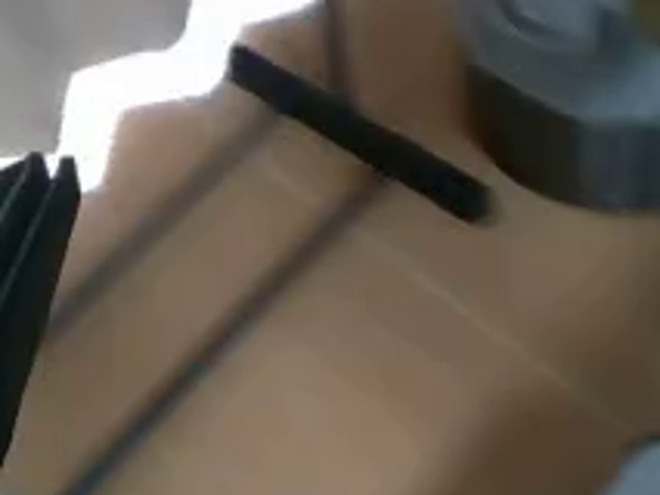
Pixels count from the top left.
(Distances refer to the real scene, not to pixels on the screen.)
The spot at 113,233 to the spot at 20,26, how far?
Approx. 0.240 m.

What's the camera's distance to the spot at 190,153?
Approx. 1.159 m.

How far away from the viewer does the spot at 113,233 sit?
Approx. 1.117 m.

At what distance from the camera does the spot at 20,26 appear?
Approx. 1.029 m.

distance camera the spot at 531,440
Approx. 0.938 m.

